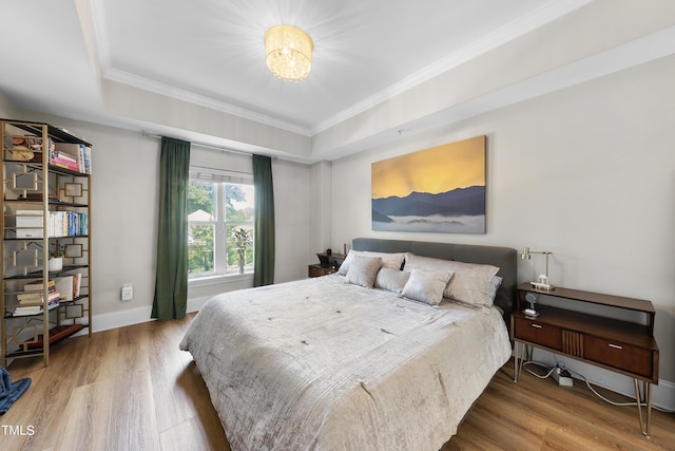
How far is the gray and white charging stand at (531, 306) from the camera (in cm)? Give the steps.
Endpoints: (531, 292), (531, 317)
Real size ≈ 20.2 cm
Apparent size = 317 − 292 = 25 px
Focal length ≈ 250 px
Distance = focal length × real size ÷ apparent size = 250 × 20.2 ÷ 25 = 202.0 cm
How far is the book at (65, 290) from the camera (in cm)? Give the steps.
Endpoints: (64, 276), (64, 301)
Real size ≈ 25.9 cm
Apparent size = 301 − 276 = 25 px
Distance = focal length × real size ÷ apparent size = 250 × 25.9 ÷ 25 = 259.0 cm
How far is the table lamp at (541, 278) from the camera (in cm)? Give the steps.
Endpoints: (538, 250), (538, 290)
Real size ≈ 33.6 cm
Apparent size = 290 − 250 = 40 px
Distance = focal length × real size ÷ apparent size = 250 × 33.6 ÷ 40 = 210.0 cm
